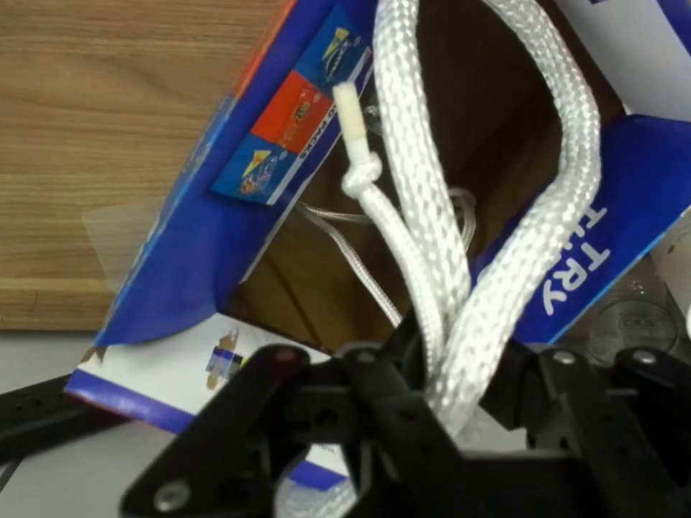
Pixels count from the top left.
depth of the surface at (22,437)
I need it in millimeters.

Approx. 386 millimeters

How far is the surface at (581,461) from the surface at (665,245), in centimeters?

Approx. 41.0 centimeters

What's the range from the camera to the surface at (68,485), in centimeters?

Approx. 37.5 centimeters

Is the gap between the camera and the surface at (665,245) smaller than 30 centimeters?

No

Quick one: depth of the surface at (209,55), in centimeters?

Approx. 39.4 centimeters

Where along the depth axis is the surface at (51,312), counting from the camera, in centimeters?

Approx. 48.8 centimeters

